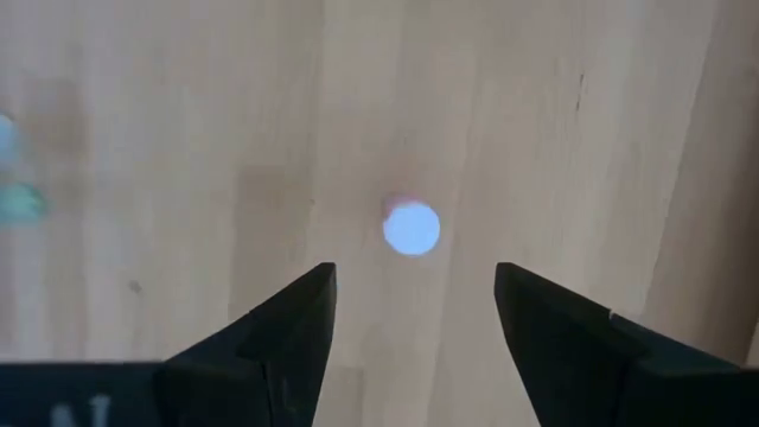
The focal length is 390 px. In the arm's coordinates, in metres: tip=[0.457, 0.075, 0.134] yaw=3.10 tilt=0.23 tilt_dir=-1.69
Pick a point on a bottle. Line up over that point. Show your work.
Bottle: pixel (412, 228)
Going straight down, the gripper lands at: (397, 228)
Offset right in the image ≈ 0.007 m
Offset up in the image ≈ 0.000 m
Image right, in the arm's axes = (cos(yaw), sin(yaw)) = (cos(3.10), sin(3.10)) = (-0.999, 0.042)
Image up, in the arm's axes = (-sin(yaw), cos(yaw)) = (-0.042, -0.999)
Move = offset right × image right + offset up × image up = 0.007 × (-0.999, 0.042) + 0.000 × (-0.042, -0.999) = (-0.007, 0.000) m
New position = tip + move = (0.457, 0.075) + (-0.007, 0.000) = (0.450, 0.075) m
Length of the move = √((-0.007)² + 0.000²) = 0.007 m
Already lined up (within 0.02 m)? 0.007 < 0.02, so yes
